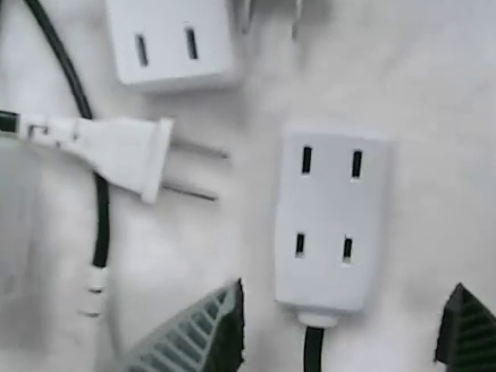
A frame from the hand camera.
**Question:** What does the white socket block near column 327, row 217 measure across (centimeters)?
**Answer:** Looks like 2.8 centimeters.

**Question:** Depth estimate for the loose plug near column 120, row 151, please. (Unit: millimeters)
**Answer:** Approximately 129 millimeters.

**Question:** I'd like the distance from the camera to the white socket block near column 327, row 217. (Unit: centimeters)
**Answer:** 13.4 centimeters or so.

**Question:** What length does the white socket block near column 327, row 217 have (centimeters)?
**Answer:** Roughly 4.9 centimeters at its longest.

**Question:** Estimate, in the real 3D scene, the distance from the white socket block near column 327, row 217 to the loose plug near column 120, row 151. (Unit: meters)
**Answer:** Close to 0.055 meters.

